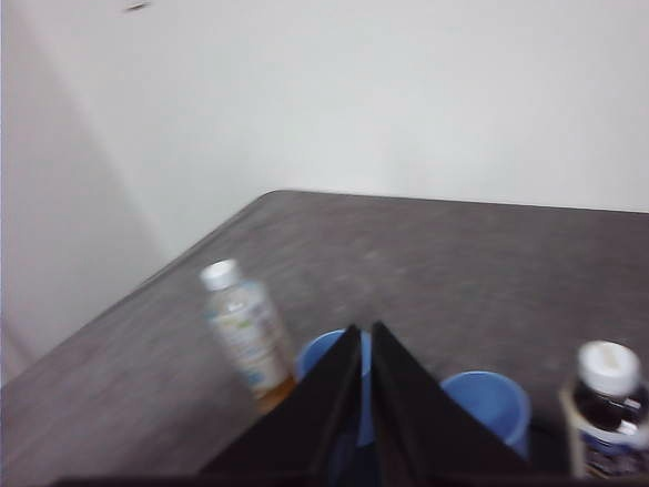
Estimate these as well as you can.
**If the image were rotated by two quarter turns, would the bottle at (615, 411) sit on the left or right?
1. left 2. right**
1. left

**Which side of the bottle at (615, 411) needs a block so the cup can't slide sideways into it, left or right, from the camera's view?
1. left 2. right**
1. left

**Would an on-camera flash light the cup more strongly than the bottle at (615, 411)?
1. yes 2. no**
2. no

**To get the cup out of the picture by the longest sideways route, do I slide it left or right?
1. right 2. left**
2. left

